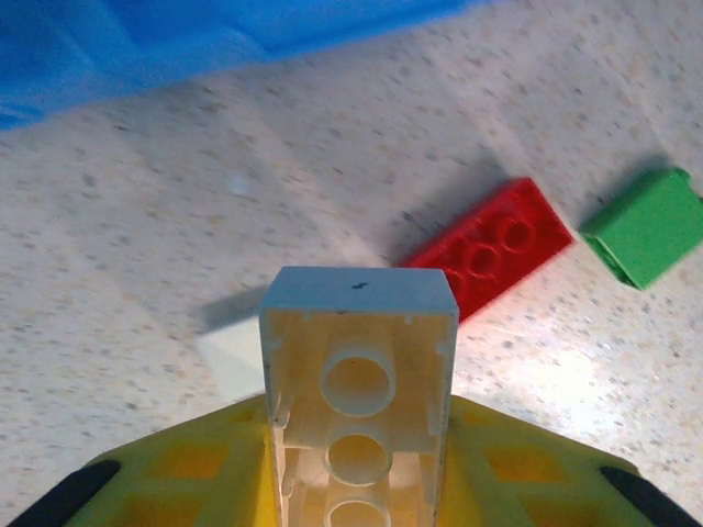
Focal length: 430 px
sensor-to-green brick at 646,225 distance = 166 millimetres
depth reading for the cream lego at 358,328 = 75 millimetres
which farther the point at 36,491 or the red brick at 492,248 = The point at 36,491
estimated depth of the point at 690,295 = 186 millimetres
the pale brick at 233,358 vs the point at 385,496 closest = The point at 385,496
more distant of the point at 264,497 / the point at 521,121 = The point at 521,121
